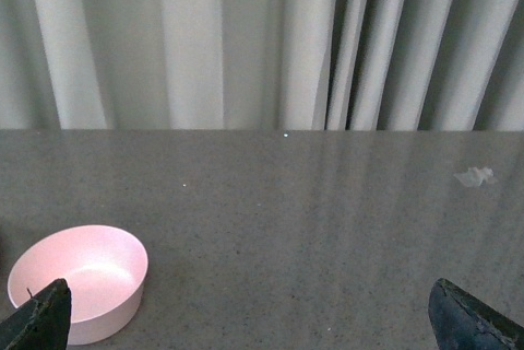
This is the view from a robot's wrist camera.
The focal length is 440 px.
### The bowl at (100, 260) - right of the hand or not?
No.

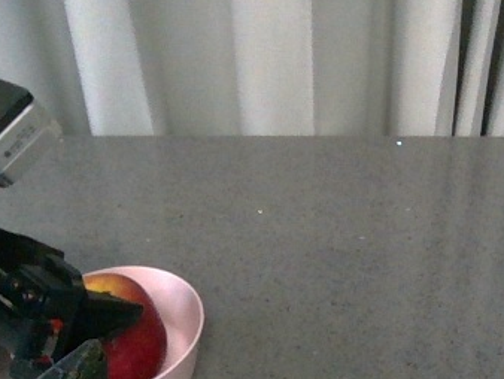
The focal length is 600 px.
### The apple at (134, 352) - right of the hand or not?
No.

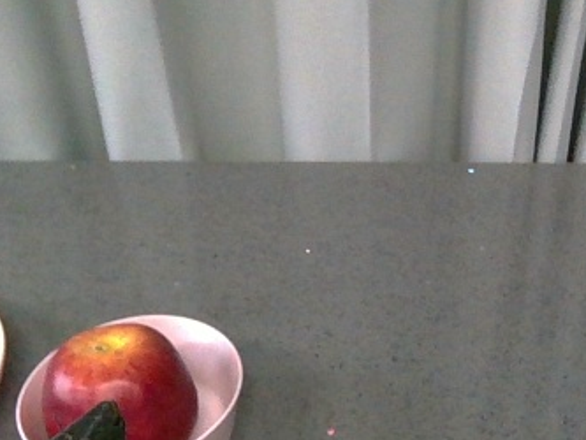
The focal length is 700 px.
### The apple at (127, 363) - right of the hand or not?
No.

